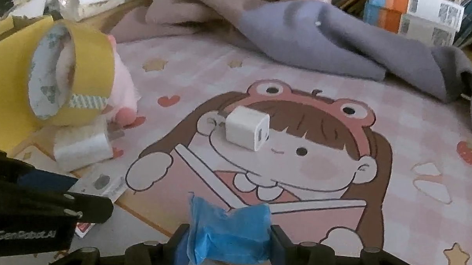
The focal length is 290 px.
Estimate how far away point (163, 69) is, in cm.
36.8
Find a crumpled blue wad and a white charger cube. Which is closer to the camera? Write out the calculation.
Crumpled blue wad: at (228, 232), depth ≈ 13.1 cm
White charger cube: at (247, 129), depth ≈ 23.3 cm
Depths: 13.1 < 23.3
Answer: crumpled blue wad
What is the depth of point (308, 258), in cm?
9.2
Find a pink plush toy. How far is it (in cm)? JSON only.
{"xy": [122, 82], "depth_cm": 25.8}
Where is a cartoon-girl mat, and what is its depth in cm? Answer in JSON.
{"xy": [374, 195], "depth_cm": 20.4}
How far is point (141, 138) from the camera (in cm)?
26.7
